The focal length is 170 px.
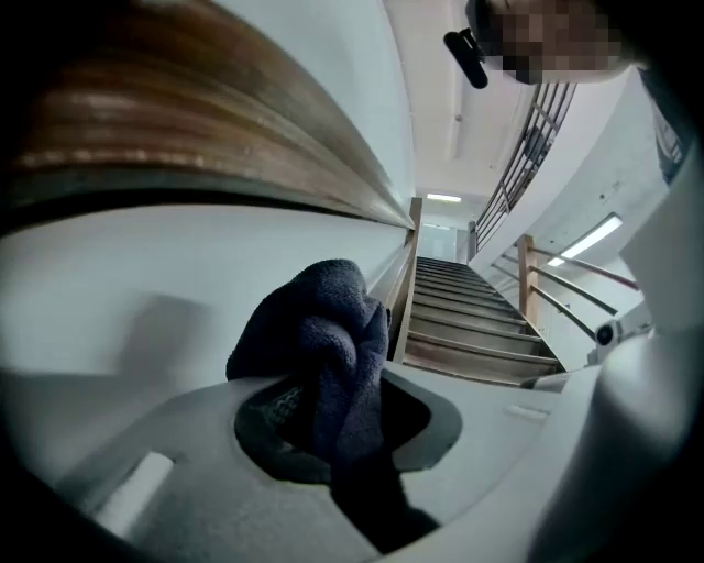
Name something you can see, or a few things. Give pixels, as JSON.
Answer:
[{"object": "dark blue cloth", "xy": [320, 341]}]

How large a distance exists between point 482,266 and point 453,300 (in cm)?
159.2

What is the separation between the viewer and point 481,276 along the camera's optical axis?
256.6cm

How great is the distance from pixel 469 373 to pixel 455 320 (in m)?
0.529

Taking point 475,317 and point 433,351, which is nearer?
point 433,351

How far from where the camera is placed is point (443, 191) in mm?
4518

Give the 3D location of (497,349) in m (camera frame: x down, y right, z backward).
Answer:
(0.503, 1.062, -0.926)

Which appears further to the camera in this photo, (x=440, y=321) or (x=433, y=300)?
(x=433, y=300)

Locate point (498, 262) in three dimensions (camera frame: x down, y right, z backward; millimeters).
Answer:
(-275, 2262, -2058)

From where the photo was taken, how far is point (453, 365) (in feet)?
2.803

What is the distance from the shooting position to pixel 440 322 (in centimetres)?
120.9

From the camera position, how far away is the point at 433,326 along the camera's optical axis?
3.857 feet

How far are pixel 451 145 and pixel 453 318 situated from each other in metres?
5.341

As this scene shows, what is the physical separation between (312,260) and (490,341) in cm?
141.9

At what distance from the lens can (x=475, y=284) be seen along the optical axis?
215.7cm

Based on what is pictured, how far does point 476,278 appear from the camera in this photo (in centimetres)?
241.5

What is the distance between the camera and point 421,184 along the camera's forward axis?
467.5 cm

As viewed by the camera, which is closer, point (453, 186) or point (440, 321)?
point (440, 321)
